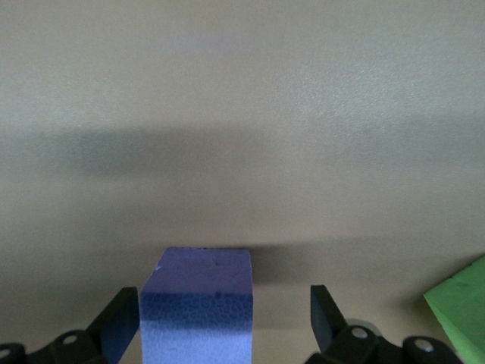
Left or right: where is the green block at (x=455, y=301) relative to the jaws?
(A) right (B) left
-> A
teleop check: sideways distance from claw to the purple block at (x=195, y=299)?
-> left by 0.6 in
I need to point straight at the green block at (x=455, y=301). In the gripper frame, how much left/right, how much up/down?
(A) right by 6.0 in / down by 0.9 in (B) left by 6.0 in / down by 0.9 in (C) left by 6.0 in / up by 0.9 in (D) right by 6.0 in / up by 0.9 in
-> A
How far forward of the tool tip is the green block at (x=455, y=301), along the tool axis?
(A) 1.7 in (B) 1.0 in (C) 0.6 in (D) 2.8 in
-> B
